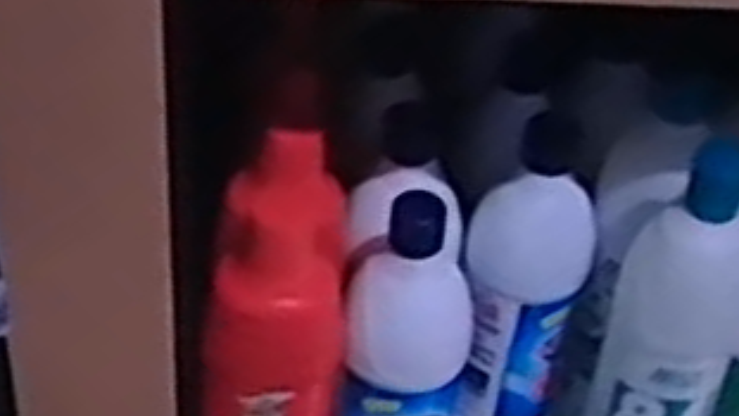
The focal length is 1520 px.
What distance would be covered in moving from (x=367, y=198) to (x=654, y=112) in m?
0.148

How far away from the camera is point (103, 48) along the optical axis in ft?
1.829

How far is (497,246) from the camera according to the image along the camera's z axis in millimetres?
816

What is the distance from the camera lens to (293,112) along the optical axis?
2.777 feet

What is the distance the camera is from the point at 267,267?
686mm

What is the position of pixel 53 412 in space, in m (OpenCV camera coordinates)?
(-0.154, 0.100, 0.735)

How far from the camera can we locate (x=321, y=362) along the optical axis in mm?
725

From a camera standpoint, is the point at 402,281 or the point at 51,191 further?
the point at 402,281

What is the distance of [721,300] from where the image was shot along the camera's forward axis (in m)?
0.738

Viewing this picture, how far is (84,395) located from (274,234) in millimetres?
134

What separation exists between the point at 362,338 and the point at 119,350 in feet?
0.387

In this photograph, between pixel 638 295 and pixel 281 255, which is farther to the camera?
pixel 638 295

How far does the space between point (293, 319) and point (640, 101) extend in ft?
0.674

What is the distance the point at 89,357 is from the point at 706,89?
1.051ft

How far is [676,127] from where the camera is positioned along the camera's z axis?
763 millimetres

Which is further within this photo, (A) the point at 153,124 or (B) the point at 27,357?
(B) the point at 27,357

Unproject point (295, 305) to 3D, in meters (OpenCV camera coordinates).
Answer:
(-0.034, 0.045, 0.698)

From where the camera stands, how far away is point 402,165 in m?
0.756

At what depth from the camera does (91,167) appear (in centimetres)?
61.5

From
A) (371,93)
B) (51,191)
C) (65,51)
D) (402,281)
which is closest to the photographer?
(65,51)

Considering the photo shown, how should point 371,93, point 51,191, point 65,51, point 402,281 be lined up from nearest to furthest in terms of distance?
1. point 65,51
2. point 51,191
3. point 402,281
4. point 371,93

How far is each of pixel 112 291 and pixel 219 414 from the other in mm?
114

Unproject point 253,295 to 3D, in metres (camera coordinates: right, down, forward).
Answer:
(-0.053, 0.040, 0.696)
